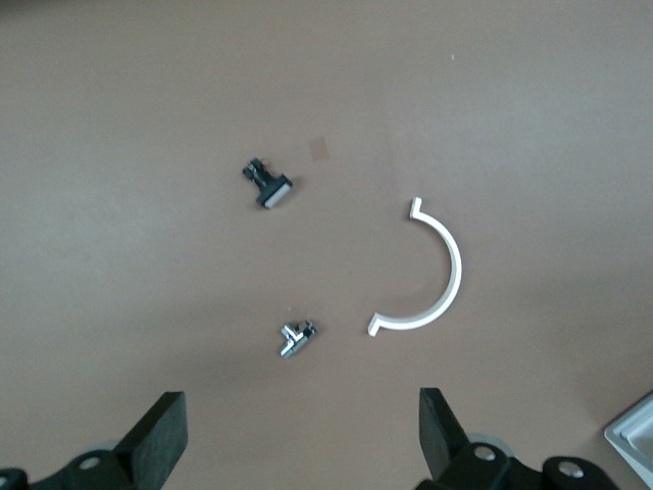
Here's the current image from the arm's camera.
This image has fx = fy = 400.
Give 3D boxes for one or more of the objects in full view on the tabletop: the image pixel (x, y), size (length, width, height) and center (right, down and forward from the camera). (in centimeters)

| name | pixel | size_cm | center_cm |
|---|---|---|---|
| black plastic part | [255, 170] | [5.9, 4.8, 3.1] | [-8.2, -8.7, 52.7] |

